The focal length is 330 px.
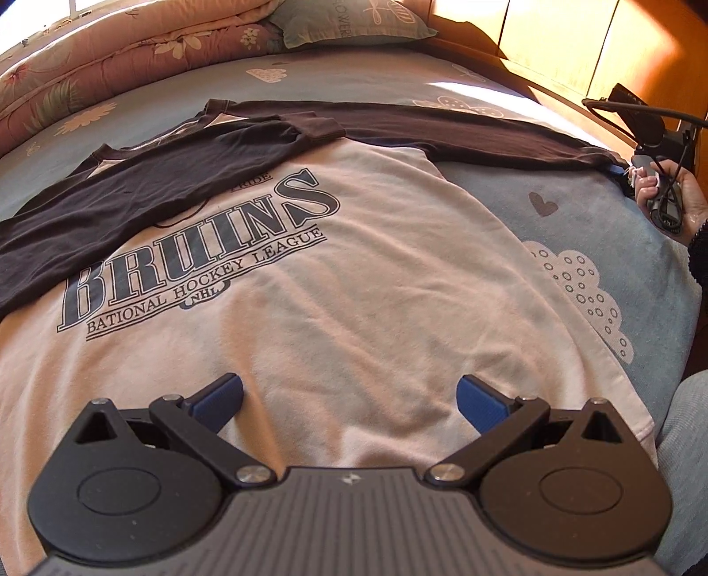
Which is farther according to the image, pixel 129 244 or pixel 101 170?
pixel 101 170

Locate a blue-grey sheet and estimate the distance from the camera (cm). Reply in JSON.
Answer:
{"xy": [588, 247], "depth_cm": 25.8}

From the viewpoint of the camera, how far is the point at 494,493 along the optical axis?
0.052 metres

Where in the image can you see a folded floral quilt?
(110, 58)

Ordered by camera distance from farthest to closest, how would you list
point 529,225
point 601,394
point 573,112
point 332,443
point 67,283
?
1. point 573,112
2. point 529,225
3. point 67,283
4. point 601,394
5. point 332,443

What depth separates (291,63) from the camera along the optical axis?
22.66 inches

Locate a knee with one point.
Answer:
(685, 465)

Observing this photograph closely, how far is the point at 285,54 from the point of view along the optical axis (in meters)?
0.655

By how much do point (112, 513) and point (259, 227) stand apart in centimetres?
21.3

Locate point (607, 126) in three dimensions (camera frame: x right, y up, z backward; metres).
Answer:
(0.542, 0.364, -0.463)

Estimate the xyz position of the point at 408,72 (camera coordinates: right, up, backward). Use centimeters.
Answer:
(12.4, 48.5, -57.7)

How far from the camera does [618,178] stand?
0.356 m

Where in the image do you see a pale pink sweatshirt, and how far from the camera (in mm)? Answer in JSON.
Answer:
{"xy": [354, 283], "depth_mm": 204}

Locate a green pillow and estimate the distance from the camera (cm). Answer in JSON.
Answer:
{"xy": [349, 22], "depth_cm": 60.9}

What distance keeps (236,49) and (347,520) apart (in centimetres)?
93.0

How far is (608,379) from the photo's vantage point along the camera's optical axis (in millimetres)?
169

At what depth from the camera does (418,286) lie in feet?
0.682

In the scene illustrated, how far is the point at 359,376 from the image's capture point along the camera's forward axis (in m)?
0.166

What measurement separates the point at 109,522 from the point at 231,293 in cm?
16.4

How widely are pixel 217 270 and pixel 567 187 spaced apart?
15.20 inches

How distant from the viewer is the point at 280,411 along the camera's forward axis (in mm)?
151

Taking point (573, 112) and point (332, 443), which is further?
point (573, 112)
